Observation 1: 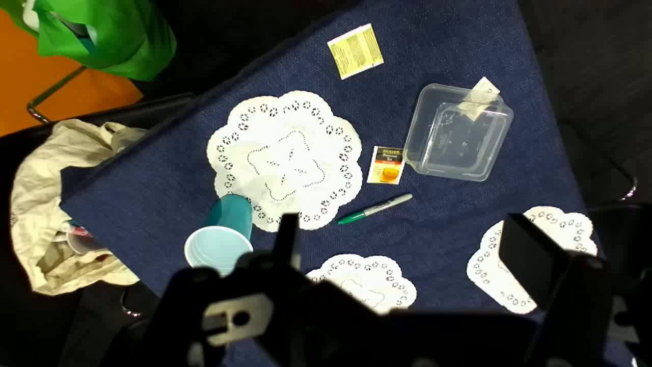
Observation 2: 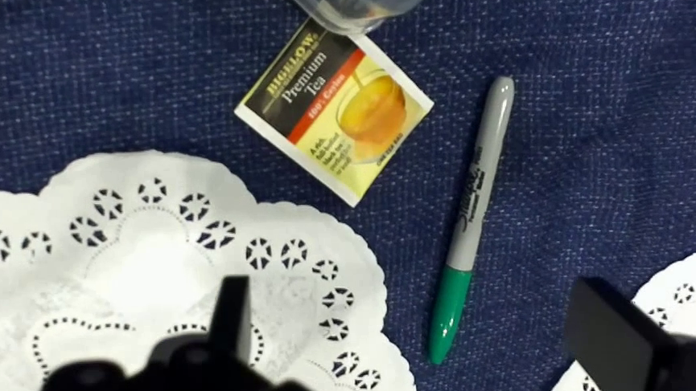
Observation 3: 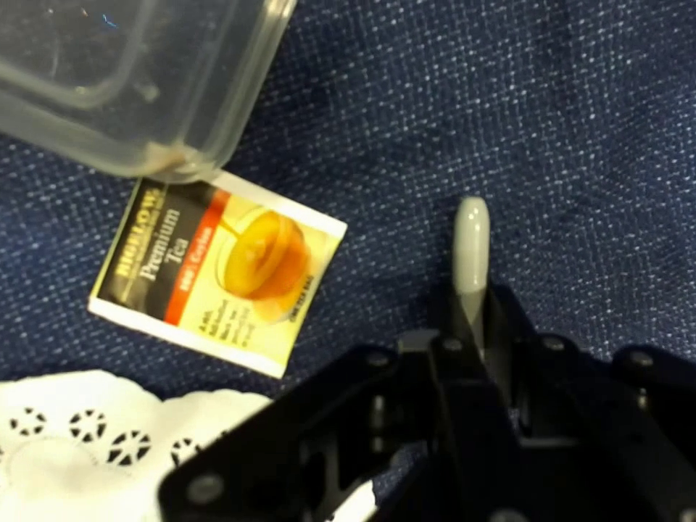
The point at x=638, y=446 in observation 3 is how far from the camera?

8.4 centimeters

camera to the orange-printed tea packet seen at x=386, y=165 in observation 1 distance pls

61.0 centimeters

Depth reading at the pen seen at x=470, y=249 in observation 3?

16.4 centimeters

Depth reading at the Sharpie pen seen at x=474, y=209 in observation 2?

25.8 centimeters

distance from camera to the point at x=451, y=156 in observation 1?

55.4 centimeters

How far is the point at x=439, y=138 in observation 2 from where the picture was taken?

25.8 centimeters

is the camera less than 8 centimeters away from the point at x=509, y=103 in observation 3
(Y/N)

N

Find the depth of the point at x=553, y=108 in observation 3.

16.4 centimeters

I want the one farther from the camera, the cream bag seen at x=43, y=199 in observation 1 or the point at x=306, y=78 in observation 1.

the cream bag seen at x=43, y=199 in observation 1

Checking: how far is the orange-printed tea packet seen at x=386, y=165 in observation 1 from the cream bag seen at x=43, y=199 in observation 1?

66.3 centimeters

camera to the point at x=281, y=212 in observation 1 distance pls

63.5 centimeters

